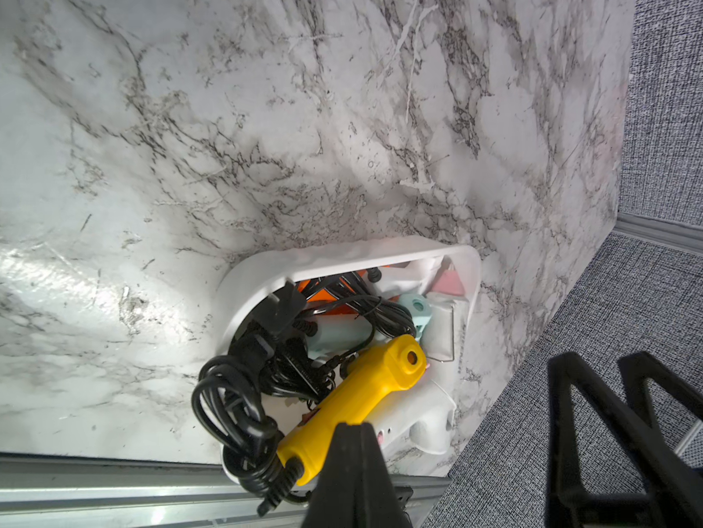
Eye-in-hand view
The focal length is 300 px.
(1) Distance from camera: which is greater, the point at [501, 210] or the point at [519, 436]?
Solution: the point at [519, 436]
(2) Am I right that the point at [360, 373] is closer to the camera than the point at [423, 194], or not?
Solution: yes
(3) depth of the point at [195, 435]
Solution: 23.9 centimetres
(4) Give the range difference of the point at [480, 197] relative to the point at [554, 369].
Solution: 19.0 centimetres
